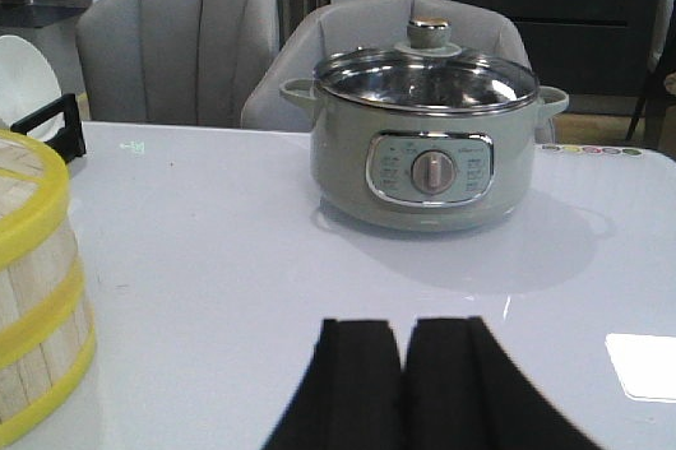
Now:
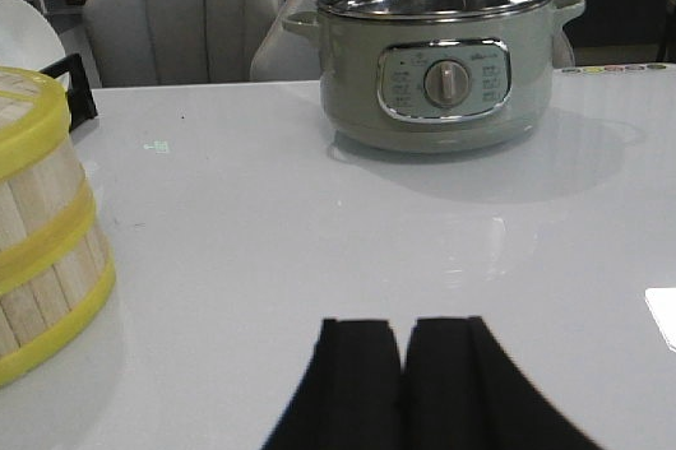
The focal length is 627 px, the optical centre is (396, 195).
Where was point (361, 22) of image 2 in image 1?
[356, 105]
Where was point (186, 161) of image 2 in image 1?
[173, 215]
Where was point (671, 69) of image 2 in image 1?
[644, 156]
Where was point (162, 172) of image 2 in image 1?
[148, 226]
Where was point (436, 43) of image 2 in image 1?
[426, 135]
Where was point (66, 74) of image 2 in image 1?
[60, 114]
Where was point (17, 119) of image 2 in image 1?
[21, 203]
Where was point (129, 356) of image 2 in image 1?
[106, 437]
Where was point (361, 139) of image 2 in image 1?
[346, 211]
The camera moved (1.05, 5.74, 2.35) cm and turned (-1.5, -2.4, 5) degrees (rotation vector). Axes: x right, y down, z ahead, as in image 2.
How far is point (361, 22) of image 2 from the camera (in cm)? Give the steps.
In image 1: (356, 105)
Lens distortion: small
Without the rotation = (356, 105) rotated by (1.5, 2.4, -5) degrees = (374, 91)
Disparity in y = 91 - 22 = 69 px
Pixels from centre = 91 - 195 = -104 px
Depth = (focal length · move down - pixels from centre · move ahead) / disparity = (627 · 5.74 - (-104) · 2.35) / 69 = (3598.98 - (-244.4)) / 69 = 3843.38 / 69 = 55.7 cm
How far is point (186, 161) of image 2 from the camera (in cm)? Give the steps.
In image 1: (173, 215)
Lens distortion: small
Without the rotation = (173, 215) rotated by (1.5, 2.4, -5) degrees = (204, 216)
Disparity in y = 216 - 161 = 55 px
Pixels from centre = 216 - 195 = 21 px
Depth = (focal length · move down - pixels from centre · move ahead) / disparity = (627 · 5.74 - 21 · 2.35) / 55 = (3598.98 - 49.35) / 55 = 3549.63 / 55 = 64.5 cm
